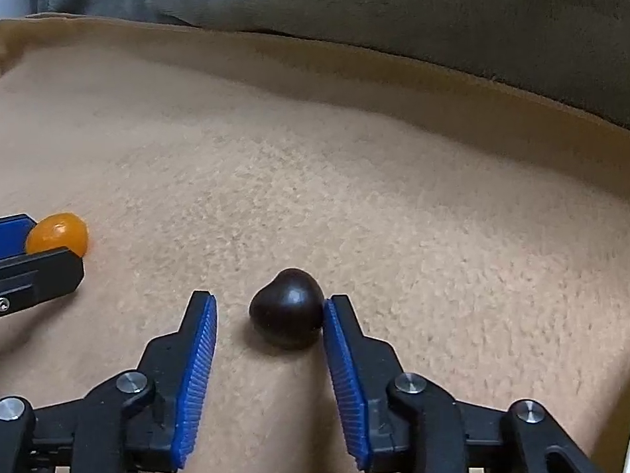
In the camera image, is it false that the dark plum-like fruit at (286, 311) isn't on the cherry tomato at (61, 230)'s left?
no
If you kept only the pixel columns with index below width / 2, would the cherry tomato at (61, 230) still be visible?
yes
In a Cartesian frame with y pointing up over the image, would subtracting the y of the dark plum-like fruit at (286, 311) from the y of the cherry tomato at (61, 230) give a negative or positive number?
positive
